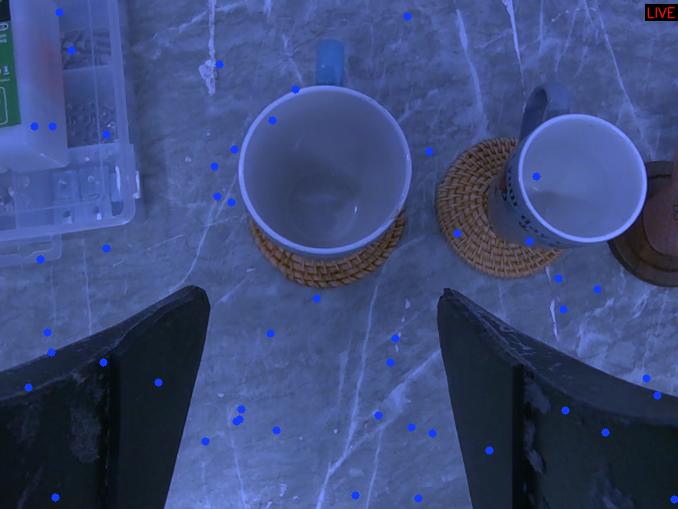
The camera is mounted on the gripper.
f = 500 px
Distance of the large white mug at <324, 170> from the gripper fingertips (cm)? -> Around 20.0 centimetres
